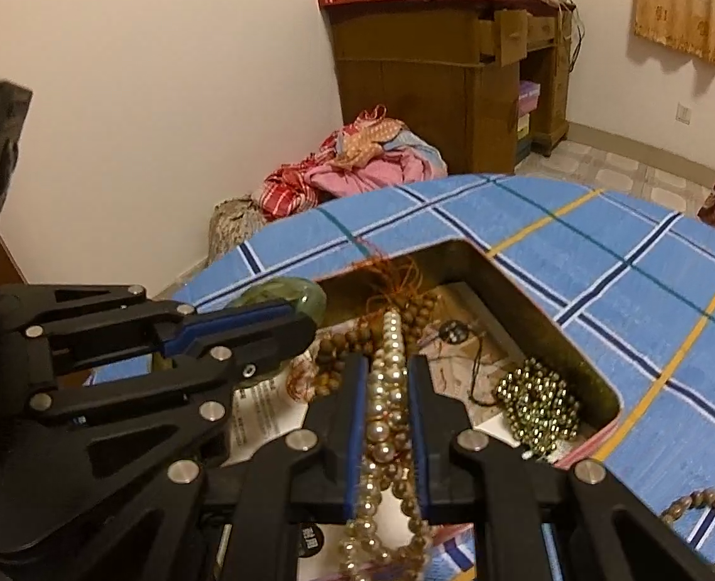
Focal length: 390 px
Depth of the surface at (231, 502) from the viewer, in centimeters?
6.7 cm

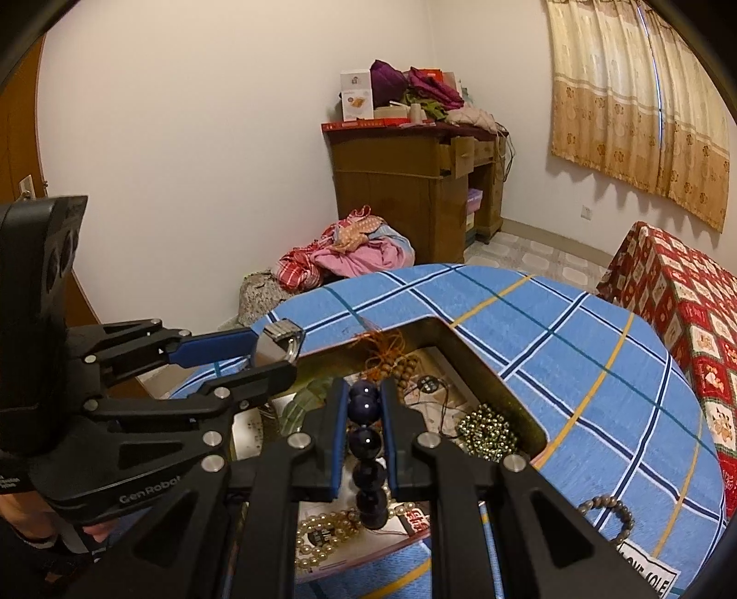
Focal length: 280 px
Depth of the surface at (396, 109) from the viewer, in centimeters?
101.7 cm

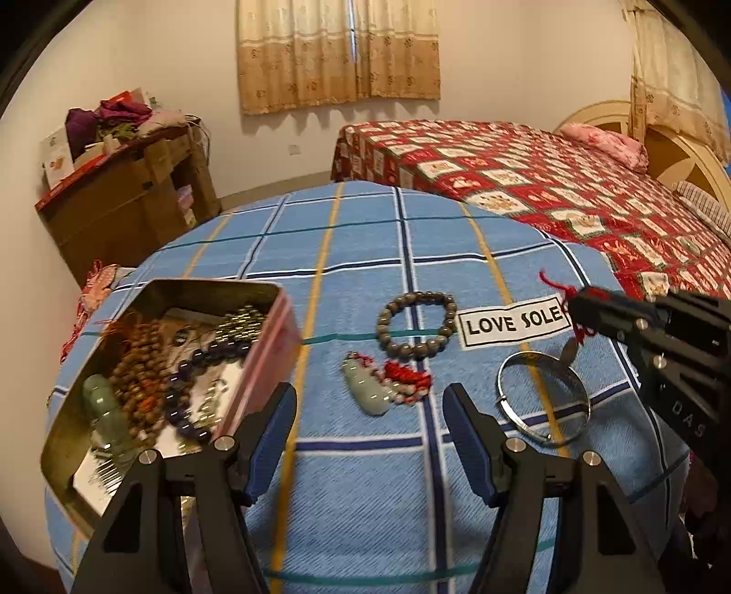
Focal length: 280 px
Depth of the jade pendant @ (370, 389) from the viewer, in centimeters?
16.0 cm

